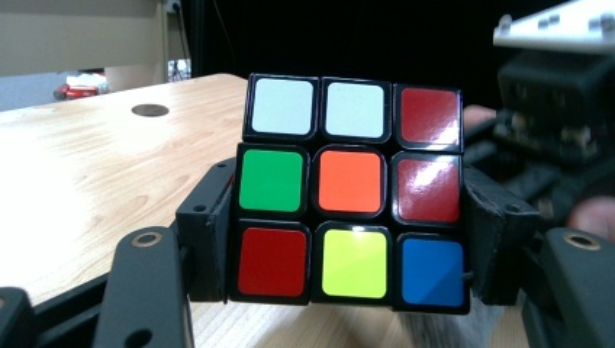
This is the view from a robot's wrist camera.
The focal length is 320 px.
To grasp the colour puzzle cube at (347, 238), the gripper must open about 5.9 cm.
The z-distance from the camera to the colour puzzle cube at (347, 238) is 8.1 cm.
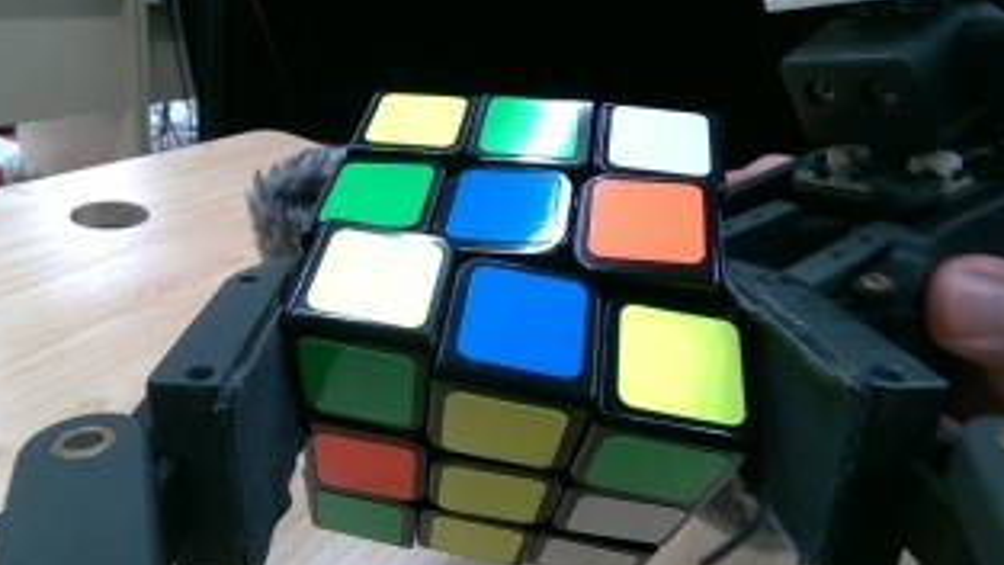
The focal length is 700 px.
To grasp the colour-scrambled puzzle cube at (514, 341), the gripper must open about 5.7 cm.
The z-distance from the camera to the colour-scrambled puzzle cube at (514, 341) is 8.5 cm.
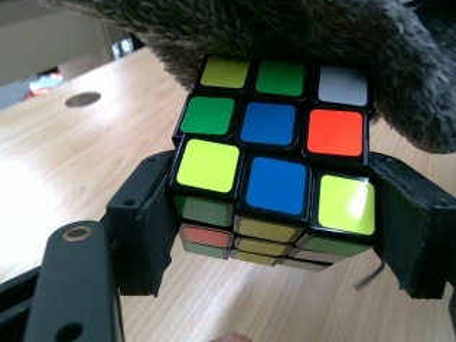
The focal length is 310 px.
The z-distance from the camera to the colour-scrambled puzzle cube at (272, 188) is 8.1 cm.
